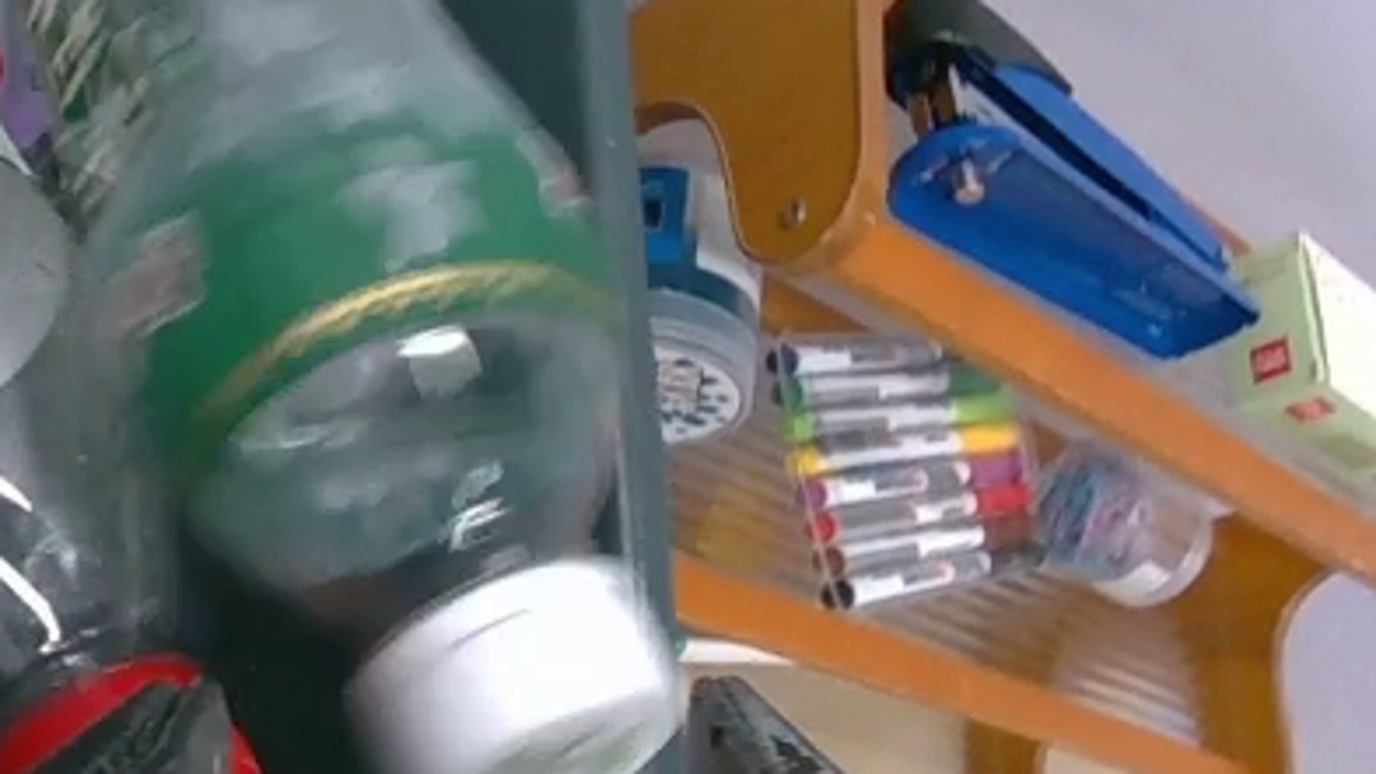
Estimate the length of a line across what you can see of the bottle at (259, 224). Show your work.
Physical span ≈ 5.9 cm
Opposite edges: (98, 280), (535, 130)
Span in the image = √((535 − 98)² + (280 − 130)²) = 462 px
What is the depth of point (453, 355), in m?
0.169
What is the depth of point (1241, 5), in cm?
45.8
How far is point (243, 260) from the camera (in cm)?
17.6
